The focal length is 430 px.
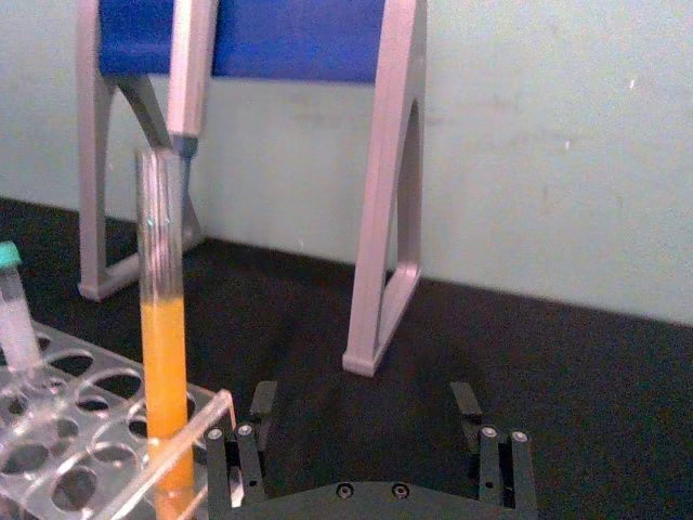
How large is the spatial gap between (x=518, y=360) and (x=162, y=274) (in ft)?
0.92

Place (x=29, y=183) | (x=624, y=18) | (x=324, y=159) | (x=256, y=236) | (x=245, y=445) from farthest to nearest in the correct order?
1. (x=29, y=183)
2. (x=256, y=236)
3. (x=324, y=159)
4. (x=624, y=18)
5. (x=245, y=445)

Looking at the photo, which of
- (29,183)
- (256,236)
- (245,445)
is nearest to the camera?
(245,445)

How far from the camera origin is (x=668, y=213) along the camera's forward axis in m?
0.36

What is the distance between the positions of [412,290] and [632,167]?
21.8cm

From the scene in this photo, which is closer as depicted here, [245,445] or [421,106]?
[245,445]

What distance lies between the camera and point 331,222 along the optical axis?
488 millimetres

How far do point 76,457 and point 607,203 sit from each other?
1.388ft

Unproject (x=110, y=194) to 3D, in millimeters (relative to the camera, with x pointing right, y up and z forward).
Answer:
(-329, 93, 599)

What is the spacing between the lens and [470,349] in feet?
1.16

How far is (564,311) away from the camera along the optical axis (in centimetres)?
40.7

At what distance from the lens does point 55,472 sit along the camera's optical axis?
6.68 inches

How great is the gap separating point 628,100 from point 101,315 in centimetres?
49.2

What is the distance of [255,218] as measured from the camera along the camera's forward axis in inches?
20.59

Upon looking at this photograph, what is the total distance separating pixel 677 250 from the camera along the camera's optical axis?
37.2cm

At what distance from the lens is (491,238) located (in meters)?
0.43

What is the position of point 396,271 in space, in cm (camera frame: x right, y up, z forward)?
(5.4, -1.1, 43.5)

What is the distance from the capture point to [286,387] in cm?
31.2

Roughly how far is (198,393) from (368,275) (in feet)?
0.48

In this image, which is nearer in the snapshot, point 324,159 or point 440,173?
point 440,173

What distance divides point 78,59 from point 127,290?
216 millimetres

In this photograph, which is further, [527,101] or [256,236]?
[256,236]

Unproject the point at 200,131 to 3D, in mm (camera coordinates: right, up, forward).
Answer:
(-110, 99, 327)
